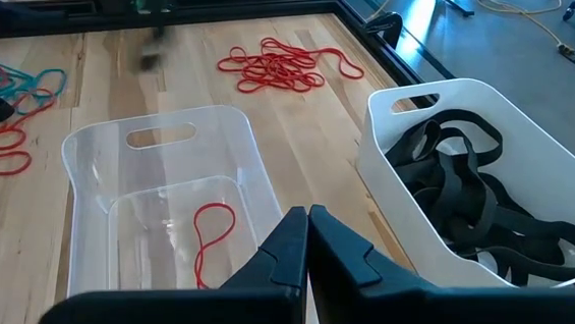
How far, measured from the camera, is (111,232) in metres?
0.276

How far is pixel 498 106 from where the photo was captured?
1.051 ft

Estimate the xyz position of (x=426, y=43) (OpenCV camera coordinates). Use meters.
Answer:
(1.025, -0.873, 2.450)

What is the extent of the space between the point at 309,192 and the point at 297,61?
230 millimetres

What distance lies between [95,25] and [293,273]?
0.564 meters

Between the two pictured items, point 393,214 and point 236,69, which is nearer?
point 393,214

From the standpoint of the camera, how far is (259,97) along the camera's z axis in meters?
0.417

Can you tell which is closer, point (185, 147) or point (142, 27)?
point (185, 147)

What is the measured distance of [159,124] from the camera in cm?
26.6

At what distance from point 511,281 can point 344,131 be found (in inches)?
8.36

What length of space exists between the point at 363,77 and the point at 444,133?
0.528ft

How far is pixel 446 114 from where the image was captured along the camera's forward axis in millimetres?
349

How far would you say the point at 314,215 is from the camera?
0.094 meters

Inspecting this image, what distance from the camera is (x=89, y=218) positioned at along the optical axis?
0.281m

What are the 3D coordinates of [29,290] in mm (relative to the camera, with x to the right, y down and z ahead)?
(-193, 96, 238)

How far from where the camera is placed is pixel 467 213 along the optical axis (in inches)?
10.87

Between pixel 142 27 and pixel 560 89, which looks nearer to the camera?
pixel 142 27
